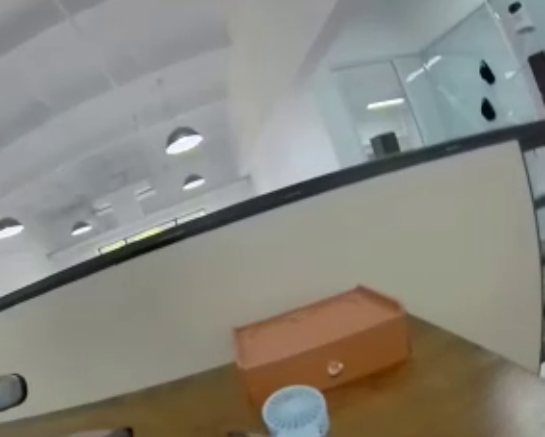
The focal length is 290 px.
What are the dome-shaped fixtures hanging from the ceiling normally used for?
They are normally used to light up the room.
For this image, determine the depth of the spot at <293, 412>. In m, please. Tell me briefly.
Maybe 0.27 m.
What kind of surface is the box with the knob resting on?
A brown wooden tabletop
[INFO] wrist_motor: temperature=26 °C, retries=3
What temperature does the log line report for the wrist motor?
The log line reports a wrist motor temperature of 26 °C.
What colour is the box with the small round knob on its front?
Orange-brown
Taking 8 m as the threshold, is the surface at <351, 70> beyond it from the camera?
no
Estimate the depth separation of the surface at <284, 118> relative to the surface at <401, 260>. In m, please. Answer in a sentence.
The surface at <284, 118> sits 3.26 m further back.
